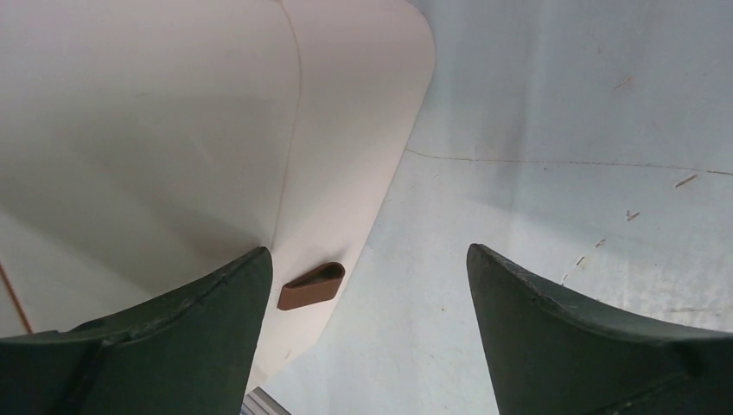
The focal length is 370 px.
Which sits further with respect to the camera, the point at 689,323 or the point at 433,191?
the point at 433,191

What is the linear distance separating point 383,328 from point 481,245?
0.131 metres

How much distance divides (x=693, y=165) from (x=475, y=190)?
76 mm

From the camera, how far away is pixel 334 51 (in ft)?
0.389

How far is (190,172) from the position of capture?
0.103 meters

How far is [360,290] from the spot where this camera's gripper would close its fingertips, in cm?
10.6

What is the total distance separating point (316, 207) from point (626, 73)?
122mm

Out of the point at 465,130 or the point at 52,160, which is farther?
the point at 465,130

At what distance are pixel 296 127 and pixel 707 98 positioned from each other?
126mm

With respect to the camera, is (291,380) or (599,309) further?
(291,380)

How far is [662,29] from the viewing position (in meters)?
0.112

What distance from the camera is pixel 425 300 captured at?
0.213 m

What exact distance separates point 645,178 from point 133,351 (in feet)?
0.507

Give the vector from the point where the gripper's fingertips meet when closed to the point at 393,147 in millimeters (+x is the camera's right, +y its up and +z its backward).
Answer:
(14, 47, -30)

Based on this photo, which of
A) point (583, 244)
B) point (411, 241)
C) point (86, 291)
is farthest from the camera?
point (411, 241)

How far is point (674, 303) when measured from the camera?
133 millimetres

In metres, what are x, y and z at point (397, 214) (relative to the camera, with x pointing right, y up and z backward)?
(0.016, -0.003, -0.206)

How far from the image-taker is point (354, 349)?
0.908 ft

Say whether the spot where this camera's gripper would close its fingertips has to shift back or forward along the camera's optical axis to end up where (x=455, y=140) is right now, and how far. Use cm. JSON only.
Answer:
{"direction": "forward", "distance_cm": 2.0}

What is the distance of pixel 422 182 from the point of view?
18.9 centimetres

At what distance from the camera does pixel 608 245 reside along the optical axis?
141mm

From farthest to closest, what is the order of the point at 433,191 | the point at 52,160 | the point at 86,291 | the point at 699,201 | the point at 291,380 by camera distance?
the point at 291,380 > the point at 433,191 > the point at 699,201 > the point at 86,291 > the point at 52,160

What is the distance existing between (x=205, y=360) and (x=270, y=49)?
8.4cm

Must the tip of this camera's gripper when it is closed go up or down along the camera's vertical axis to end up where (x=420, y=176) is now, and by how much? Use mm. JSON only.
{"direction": "up", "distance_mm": 34}

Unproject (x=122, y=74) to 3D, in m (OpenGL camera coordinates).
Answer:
(-0.052, 0.028, -0.078)

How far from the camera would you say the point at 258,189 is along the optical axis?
12.7 cm

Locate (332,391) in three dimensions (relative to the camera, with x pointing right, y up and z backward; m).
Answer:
(-0.031, -0.158, -0.320)
